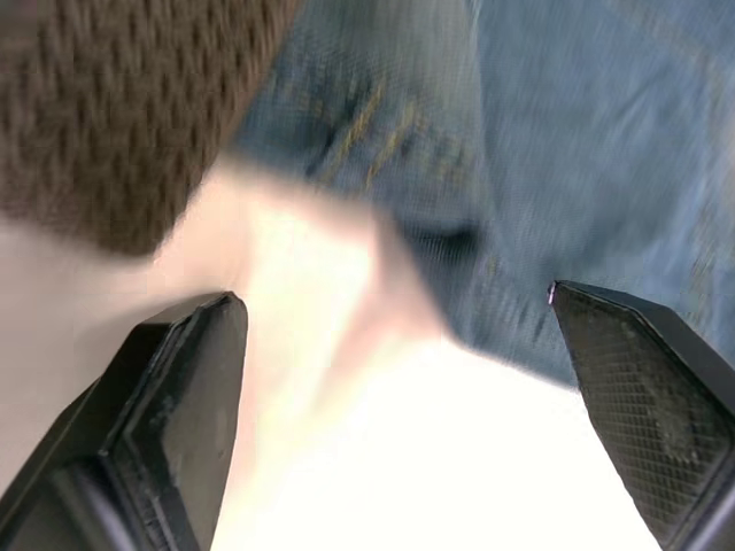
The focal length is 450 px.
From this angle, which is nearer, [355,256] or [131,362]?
[131,362]

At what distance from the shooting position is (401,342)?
121mm

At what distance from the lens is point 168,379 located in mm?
61

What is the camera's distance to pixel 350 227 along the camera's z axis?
0.362 feet

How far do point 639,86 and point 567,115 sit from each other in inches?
1.66

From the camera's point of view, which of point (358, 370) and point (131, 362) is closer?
point (131, 362)

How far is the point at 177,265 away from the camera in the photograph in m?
0.091

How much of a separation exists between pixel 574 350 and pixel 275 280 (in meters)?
0.067

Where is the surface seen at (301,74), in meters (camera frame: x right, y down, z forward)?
(-0.013, -0.038, 0.087)

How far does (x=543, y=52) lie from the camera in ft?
0.450

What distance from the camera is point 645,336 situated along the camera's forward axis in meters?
0.069

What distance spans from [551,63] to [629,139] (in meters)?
0.044

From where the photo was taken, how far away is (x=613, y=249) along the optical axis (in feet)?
0.497

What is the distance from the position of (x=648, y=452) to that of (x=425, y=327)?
0.063 metres

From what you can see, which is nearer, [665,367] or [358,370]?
[665,367]

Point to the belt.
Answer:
[116, 103]

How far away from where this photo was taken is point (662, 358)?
0.065 meters

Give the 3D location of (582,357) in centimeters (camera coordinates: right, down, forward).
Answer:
(4.2, 1.7, 8.7)
